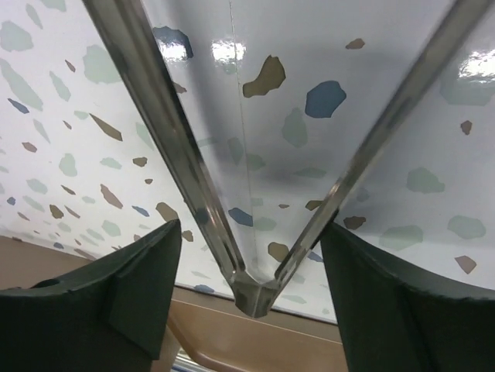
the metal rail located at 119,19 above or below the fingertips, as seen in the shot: Above.
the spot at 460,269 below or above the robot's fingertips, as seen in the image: Below.
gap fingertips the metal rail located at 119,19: 10 cm.
